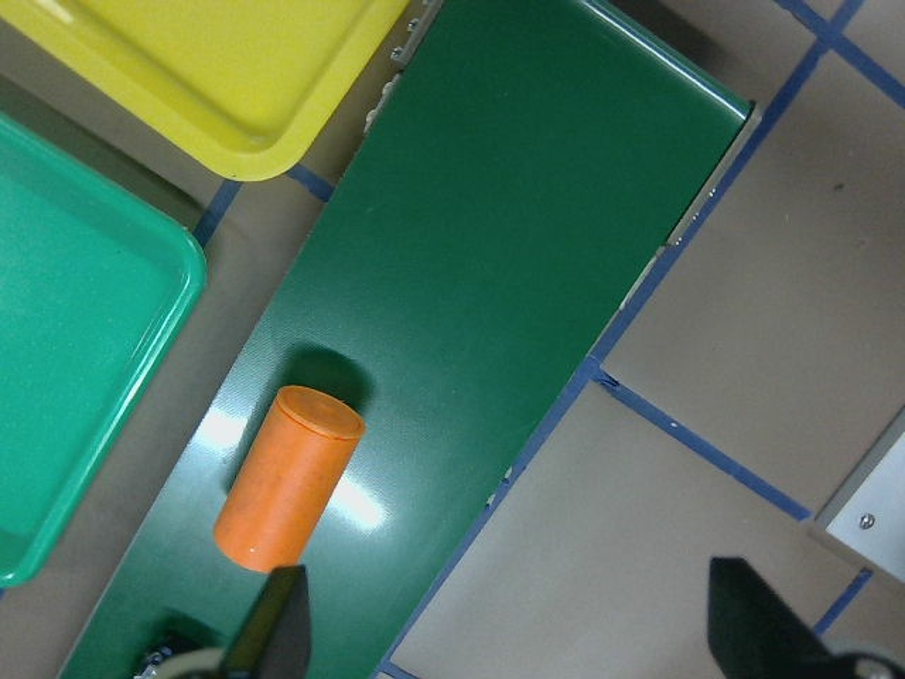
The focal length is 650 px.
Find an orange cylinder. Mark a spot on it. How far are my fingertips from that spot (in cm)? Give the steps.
Where the fingertips would meet: at (504, 581), depth ≈ 16.0 cm
Orange cylinder: at (308, 434), depth ≈ 30.5 cm
Ahead = object depth - fingertip depth = 30.5 - 16.0 = 14.5 cm
Right of the fingertips ≈ -8.2 cm
Down from the fingertips ≈ -1.4 cm
Straight-line distance = √(ahead² + right² + down²) = √(14.5² + (-8.2)² + (-1.4)²) = 16.7 cm
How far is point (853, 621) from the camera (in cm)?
45.0
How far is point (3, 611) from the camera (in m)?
0.420
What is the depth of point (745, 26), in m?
0.369
